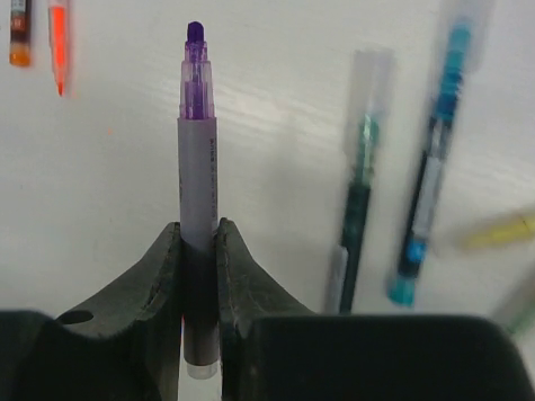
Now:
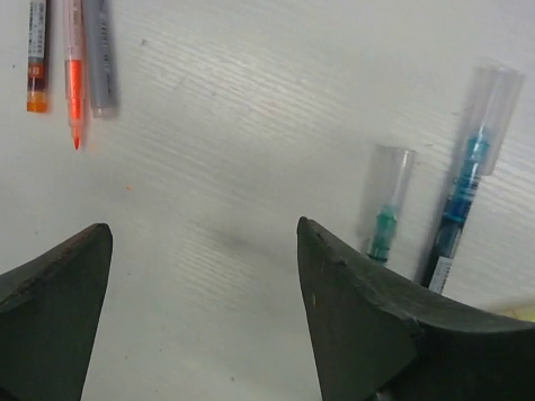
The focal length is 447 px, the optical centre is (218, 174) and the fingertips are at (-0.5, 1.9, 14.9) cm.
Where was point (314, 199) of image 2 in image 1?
[298, 114]
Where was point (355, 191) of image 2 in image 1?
[336, 103]
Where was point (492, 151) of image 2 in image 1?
[476, 41]
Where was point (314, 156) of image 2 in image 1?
[293, 71]
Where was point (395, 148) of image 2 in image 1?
[374, 53]
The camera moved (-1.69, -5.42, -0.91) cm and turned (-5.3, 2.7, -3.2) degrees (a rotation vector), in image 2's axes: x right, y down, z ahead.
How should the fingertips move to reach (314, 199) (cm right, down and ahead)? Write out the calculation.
Same point in image 1: (298, 114)
Lens distortion: small
Corrected for the turn = (298, 114) rotated by (5.3, -2.7, 3.2) degrees = (282, 76)
Parallax in y = 76 - 199 = -123 px
Pixels from centre = 76 - 174 = -98 px
Depth = (focal length * move down - pixels from centre * move ahead) / parallax = (447 * (-5.42) - (-98) * (-0.91)) / (-123) = (-2422.74 - 89.18) / (-123) = -2511.92 / (-123) = 20.4 cm
Right of the camera = (x - centre x) * depth / focal length = (314 - 218) * 20.4 / 447 = 4.4 cm
Down from the camera = (y - centre y) * depth / focal length = (199 - 174) * 20.4 / 447 = 1.1 cm
Offset = (right, down, depth) - fingertips = (4.4, 1.1, 20.4) - (-0.5, 1.9, 14.9) = (4.9, -0.8, 5.5) cm
Between the fingers? no
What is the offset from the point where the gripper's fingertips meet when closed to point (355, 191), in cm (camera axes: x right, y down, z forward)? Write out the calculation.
Same point in image 1: (336, 103)
Lens distortion: small
Corrected for the turn = (336, 103) rotated by (5.3, -2.7, 3.2) degrees = (321, 67)
Parallax in y = 67 - 191 = -124 px
Pixels from centre = 67 - 174 = -107 px
Depth = (focal length * move down - pixels from centre * move ahead) / parallax = (447 * (-5.42) - (-107) * (-0.91)) / (-124) = (-2422.74 - 97.37) / (-124) = -2520.11 / (-124) = 20.3 cm
Right of the camera = (x - centre x) * depth / focal length = (355 - 218) * 20.3 / 447 = 6.2 cm
Down from the camera = (y - centre y) * depth / focal length = (191 - 174) * 20.3 / 447 = 0.8 cm
Offset = (right, down, depth) - fingertips = (6.2, 0.8, 20.3) - (-0.5, 1.9, 14.9) = (6.7, -1.1, 5.4) cm
Between the fingers? no
